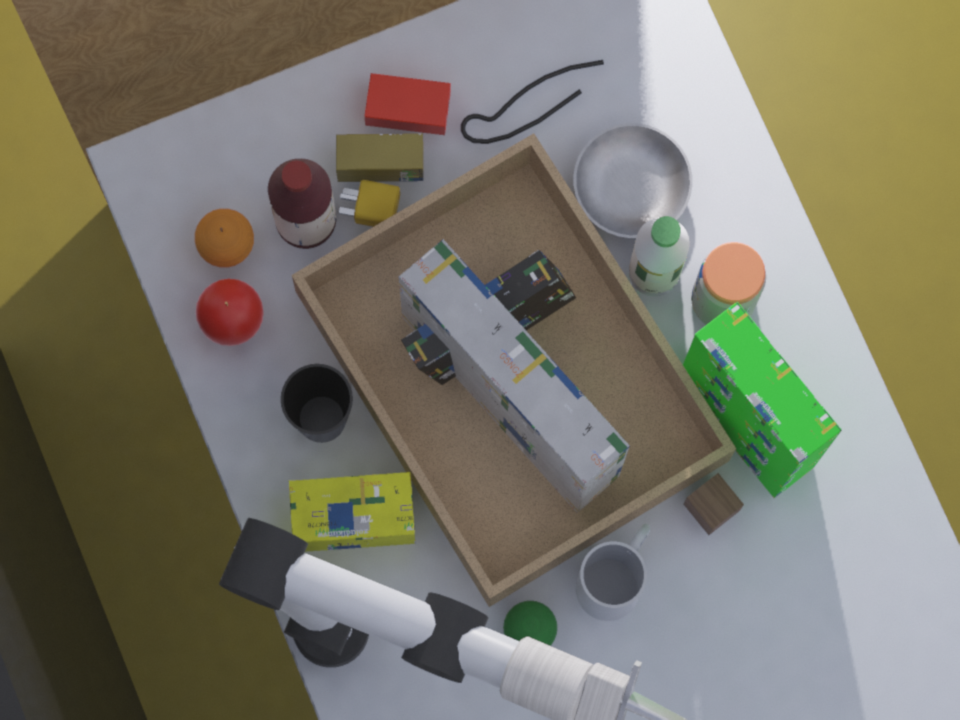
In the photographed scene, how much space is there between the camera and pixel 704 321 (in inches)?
114.33

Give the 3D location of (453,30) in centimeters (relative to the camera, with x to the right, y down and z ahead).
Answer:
(-2.9, -36.3, 298.6)

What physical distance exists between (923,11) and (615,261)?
1039 millimetres

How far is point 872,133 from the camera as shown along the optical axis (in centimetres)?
366.9

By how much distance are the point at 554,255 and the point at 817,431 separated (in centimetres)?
40.5

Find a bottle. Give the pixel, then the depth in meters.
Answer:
[302,203], 2.797 meters

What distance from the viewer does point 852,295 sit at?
11.881 feet

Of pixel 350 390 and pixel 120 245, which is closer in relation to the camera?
pixel 350 390

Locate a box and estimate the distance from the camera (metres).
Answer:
(379, 157), 2.904 metres

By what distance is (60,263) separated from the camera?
11.882 feet

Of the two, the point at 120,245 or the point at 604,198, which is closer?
the point at 604,198

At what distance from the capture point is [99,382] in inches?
141.25

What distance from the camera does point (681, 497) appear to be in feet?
9.442

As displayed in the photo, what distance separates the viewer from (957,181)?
3.656 meters

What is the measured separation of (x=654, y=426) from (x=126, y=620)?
3.089 feet

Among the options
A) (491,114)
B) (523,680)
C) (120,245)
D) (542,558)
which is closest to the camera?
(523,680)

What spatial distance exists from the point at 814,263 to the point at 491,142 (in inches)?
14.75

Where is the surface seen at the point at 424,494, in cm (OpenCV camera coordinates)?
(-5.8, 14.0, 281.9)

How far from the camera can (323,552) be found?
9.391ft
